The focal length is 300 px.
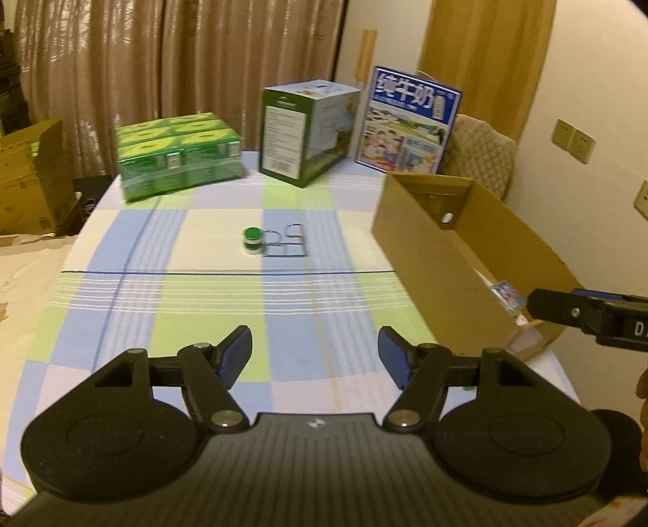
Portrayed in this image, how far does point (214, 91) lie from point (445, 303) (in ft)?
4.88

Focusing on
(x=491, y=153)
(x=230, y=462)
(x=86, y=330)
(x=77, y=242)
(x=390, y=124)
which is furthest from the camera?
(x=491, y=153)

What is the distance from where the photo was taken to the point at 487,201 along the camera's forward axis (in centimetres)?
50.8

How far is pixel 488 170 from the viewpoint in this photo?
85.3 centimetres

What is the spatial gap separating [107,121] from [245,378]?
165.7 cm

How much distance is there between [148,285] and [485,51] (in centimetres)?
102.5

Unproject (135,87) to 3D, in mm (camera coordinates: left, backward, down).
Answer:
(931, -1165, -874)

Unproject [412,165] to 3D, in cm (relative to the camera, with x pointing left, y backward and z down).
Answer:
(-24.6, -72.9, -23.8)

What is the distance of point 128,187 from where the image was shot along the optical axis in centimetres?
49.7

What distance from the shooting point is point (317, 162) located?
65.9 cm

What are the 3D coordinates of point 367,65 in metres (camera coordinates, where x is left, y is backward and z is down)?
(-0.191, -0.952, -0.719)

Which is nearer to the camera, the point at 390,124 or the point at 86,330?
the point at 86,330

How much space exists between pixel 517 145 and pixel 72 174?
2.25 m

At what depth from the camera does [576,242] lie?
2.249 feet

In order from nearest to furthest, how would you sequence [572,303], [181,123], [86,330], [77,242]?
1. [572,303]
2. [86,330]
3. [77,242]
4. [181,123]

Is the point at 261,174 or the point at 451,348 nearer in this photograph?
the point at 451,348

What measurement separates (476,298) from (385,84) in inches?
22.67

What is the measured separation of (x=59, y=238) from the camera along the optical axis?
87.6 cm

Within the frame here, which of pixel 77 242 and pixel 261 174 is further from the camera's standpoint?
pixel 261 174

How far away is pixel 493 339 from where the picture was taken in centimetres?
28.0

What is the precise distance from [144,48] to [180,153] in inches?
44.94

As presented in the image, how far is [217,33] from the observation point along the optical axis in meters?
1.12

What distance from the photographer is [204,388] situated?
0.07 m
